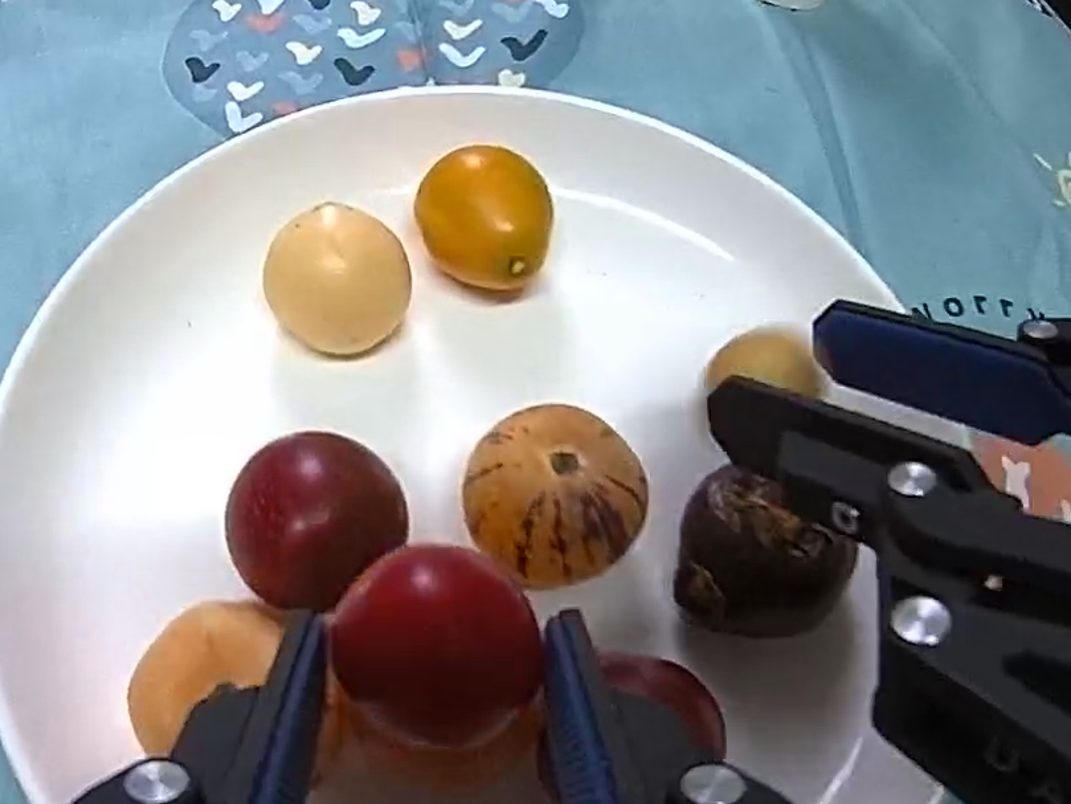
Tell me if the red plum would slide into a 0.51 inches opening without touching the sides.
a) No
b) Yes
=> a
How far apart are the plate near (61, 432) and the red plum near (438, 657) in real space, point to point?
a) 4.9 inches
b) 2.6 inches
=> a
